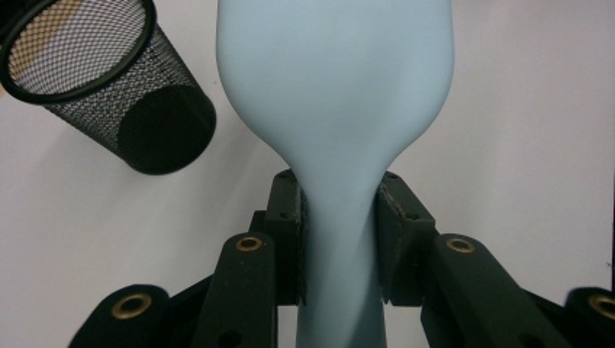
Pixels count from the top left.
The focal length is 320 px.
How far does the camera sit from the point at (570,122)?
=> 22.0 cm
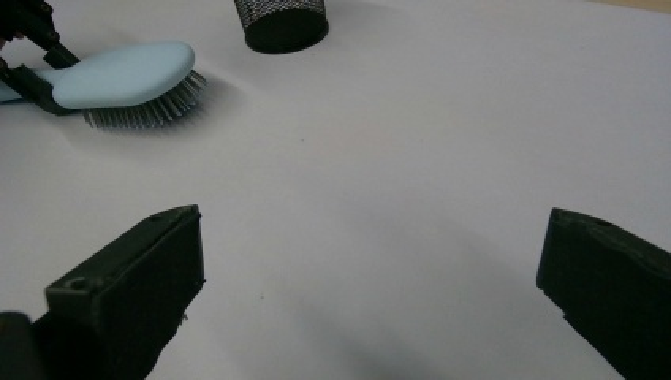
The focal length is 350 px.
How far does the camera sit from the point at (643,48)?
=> 25.9 cm
